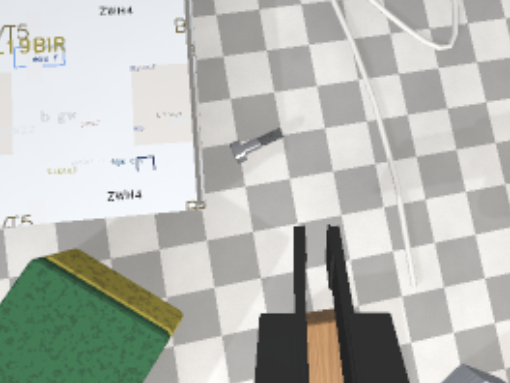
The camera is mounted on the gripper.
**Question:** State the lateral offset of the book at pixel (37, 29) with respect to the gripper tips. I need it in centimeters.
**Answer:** 12.3 left

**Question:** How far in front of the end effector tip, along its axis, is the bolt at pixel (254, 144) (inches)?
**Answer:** 1.9

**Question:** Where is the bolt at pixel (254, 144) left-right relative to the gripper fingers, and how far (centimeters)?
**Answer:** 2.9 left

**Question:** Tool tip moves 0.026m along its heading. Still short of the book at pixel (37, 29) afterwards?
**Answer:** yes

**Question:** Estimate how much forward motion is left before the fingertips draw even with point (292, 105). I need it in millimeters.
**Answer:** 70

